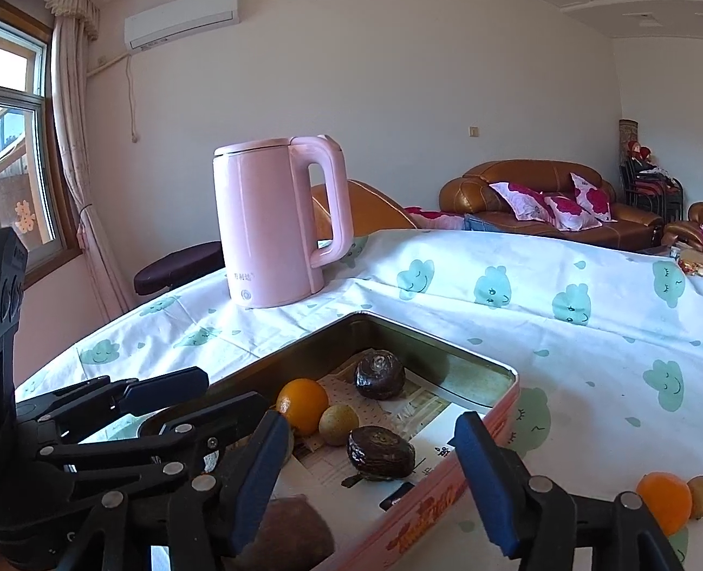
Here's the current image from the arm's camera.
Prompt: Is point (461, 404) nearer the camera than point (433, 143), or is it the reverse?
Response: Point (461, 404).

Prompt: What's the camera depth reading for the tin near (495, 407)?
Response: 0.15 metres.

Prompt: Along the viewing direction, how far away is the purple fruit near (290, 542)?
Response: 0.10 metres.

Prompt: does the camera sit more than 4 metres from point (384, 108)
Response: Nope.

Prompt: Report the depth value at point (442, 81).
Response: 2.21 metres.

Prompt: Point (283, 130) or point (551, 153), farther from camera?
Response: Point (551, 153).

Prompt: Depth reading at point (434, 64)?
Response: 2.15 metres.

